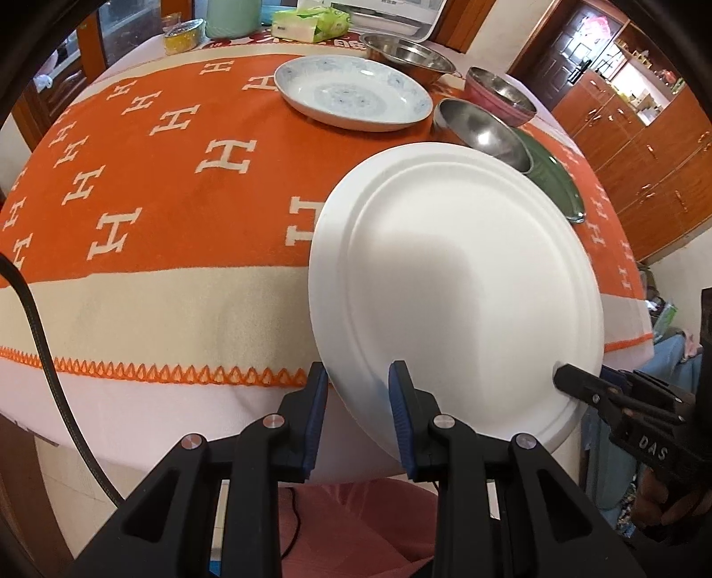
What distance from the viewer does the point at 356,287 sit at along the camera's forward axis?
136 millimetres

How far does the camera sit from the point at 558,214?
0.572 feet

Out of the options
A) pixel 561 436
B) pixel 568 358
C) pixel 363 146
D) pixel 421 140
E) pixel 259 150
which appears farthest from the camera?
pixel 421 140

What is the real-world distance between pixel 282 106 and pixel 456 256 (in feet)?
0.761

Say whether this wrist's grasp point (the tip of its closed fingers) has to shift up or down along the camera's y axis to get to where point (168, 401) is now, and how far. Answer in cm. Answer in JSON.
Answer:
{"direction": "down", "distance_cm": 2.5}

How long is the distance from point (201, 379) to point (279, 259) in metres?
0.090

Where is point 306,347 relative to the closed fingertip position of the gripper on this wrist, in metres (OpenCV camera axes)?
(-0.028, -0.008, 0.028)

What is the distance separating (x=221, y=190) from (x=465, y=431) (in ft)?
0.697

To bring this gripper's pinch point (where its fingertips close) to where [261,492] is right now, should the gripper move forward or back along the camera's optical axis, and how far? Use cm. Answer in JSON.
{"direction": "back", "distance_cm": 8.1}

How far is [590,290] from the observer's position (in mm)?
161

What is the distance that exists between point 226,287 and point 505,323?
7.08 inches

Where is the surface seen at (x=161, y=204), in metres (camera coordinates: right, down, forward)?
(-0.150, -0.076, 0.165)

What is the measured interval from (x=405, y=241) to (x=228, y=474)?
143 millimetres

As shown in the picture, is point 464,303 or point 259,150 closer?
point 464,303

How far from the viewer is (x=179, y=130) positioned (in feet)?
0.628

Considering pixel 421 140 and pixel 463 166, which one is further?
pixel 421 140

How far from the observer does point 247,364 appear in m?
0.148

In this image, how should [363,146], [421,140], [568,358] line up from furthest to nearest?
[421,140]
[363,146]
[568,358]

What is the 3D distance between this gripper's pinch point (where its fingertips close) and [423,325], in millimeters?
46

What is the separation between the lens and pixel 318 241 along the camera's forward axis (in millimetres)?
133

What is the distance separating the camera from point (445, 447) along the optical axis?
0.068 meters

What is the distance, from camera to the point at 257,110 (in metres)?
0.218

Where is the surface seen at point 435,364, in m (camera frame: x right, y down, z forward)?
(0.044, 0.034, 0.141)

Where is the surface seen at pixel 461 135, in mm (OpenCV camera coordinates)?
(109, -170, 227)

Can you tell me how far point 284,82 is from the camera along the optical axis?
0.219 meters

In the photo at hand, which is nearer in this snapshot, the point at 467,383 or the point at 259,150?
the point at 467,383

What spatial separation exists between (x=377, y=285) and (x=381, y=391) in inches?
2.14
